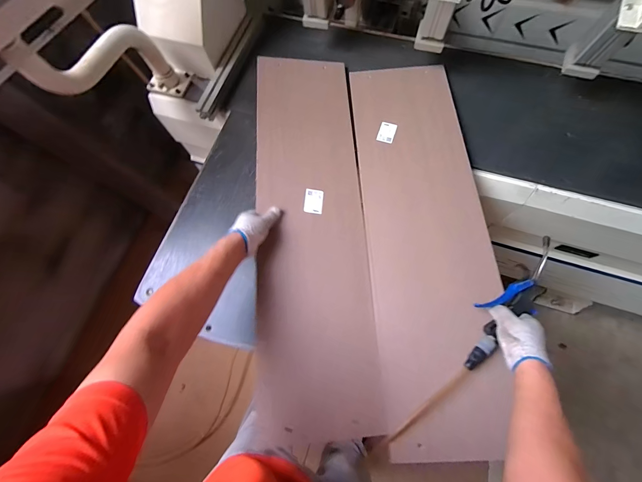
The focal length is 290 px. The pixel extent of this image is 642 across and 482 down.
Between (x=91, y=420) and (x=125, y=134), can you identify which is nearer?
(x=91, y=420)

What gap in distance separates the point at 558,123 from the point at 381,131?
0.519 metres

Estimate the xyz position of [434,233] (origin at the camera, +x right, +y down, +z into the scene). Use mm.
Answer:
(260, -17, 666)

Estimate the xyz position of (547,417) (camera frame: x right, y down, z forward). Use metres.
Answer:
(0.324, 0.252, 0.416)

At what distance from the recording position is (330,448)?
3.582 feet

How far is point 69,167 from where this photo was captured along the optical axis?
114.3 centimetres

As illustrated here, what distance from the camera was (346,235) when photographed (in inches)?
26.46

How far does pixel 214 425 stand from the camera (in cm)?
129.1

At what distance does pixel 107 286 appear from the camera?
152.5 cm

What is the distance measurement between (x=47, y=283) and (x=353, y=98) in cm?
145.3

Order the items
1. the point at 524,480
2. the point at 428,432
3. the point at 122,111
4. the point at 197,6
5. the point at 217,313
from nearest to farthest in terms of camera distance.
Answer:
1. the point at 524,480
2. the point at 428,432
3. the point at 217,313
4. the point at 197,6
5. the point at 122,111

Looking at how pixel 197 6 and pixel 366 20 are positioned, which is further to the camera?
pixel 366 20

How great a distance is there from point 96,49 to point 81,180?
751mm

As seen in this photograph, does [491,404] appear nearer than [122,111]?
Yes

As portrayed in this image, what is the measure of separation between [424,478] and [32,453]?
153.0 centimetres

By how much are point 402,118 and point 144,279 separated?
76.0cm

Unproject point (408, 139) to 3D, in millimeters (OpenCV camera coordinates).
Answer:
(225, -261, 748)

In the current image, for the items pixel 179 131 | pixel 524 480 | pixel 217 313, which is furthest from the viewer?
pixel 179 131

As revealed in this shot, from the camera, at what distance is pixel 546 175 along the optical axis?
2.442 ft

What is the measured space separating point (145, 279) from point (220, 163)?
0.346m

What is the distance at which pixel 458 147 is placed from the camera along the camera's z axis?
72.6 centimetres

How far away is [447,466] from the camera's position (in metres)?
1.254

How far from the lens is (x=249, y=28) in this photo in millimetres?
899
